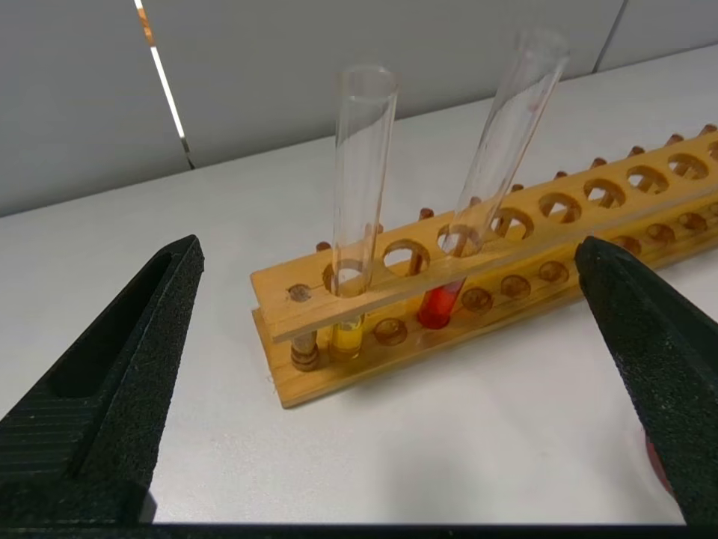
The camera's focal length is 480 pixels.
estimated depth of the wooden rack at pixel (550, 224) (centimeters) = 24.5
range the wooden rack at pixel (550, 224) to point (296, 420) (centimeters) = 17.2
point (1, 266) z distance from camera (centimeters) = 33.3
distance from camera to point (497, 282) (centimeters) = 31.3
